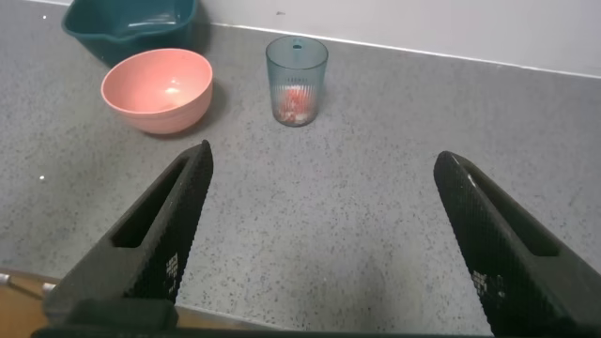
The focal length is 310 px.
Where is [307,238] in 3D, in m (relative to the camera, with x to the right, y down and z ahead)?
(0.011, 0.078, 0.359)

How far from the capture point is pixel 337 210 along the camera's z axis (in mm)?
384

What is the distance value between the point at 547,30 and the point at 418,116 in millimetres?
311

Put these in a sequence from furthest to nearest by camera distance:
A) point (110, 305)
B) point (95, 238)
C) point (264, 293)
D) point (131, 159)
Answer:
point (131, 159), point (95, 238), point (264, 293), point (110, 305)

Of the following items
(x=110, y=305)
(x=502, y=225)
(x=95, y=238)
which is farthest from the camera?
(x=95, y=238)

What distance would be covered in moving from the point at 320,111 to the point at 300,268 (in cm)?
26.3

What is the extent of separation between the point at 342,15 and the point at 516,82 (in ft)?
1.16

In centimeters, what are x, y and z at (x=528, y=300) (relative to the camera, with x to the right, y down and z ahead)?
(5.5, 3.1, 7.2)

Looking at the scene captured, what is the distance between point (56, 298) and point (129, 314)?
0.057 ft

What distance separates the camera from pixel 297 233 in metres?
0.36

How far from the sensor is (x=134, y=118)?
384 millimetres

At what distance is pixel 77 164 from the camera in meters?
0.41

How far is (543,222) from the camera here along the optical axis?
384 millimetres

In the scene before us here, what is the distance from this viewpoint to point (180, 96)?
1.593 ft

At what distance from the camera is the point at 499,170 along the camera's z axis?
434mm

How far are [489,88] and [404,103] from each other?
178 mm

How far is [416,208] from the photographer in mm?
390

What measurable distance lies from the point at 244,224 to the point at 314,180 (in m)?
0.11

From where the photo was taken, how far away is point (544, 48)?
57.3 cm

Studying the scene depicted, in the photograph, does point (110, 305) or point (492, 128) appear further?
point (492, 128)

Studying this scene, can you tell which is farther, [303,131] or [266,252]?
[303,131]

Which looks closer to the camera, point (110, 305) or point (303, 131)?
point (110, 305)

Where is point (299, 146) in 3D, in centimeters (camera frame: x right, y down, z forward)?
(0.1, -3.7, 44.9)
